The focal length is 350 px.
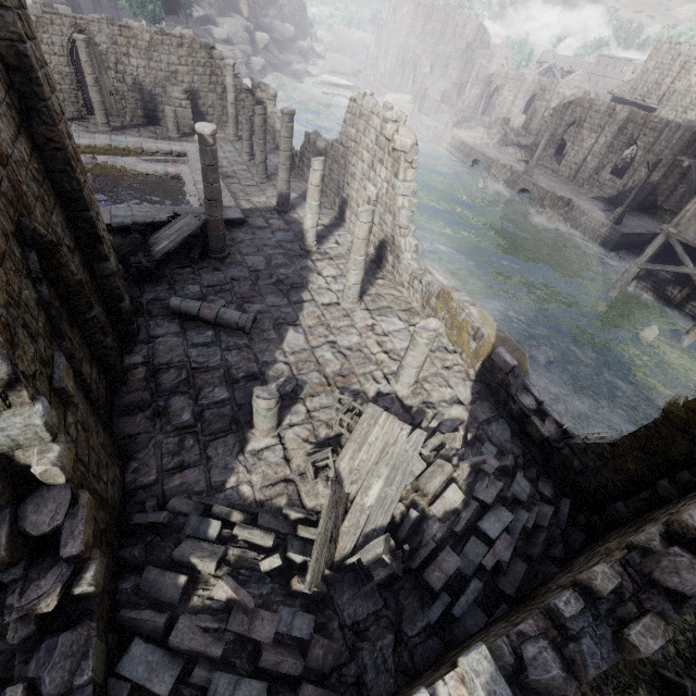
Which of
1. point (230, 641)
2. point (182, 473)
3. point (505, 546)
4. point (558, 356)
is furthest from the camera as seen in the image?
point (558, 356)

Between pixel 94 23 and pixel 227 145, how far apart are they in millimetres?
8084

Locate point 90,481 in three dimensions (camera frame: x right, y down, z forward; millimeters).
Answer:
(-3508, 1817, 4746)

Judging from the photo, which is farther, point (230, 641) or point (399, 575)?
point (399, 575)

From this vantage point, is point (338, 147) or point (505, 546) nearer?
point (505, 546)

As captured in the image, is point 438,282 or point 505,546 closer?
point 505,546

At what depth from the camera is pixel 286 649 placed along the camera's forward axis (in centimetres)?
496

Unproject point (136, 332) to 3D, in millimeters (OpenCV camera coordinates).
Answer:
(-5423, -404, 8922)

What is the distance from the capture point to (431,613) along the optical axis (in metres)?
5.95

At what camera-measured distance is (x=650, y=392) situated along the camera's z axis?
1639 centimetres

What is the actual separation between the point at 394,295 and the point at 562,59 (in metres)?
102

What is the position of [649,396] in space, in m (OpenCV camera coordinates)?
(14.00, 2.24, 16.14)

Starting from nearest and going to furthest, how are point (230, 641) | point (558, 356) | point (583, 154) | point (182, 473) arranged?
point (230, 641) → point (182, 473) → point (558, 356) → point (583, 154)

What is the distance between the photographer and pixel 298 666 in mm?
4824

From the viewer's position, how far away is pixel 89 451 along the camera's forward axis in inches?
196

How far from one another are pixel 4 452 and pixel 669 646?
12.7 m

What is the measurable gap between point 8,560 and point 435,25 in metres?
83.1

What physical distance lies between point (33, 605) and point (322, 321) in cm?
854

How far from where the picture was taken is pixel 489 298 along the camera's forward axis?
20.2 m

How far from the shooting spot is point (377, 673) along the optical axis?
208 inches

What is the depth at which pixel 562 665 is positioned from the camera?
396 centimetres

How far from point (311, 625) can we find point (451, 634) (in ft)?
7.93

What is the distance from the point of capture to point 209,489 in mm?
6715
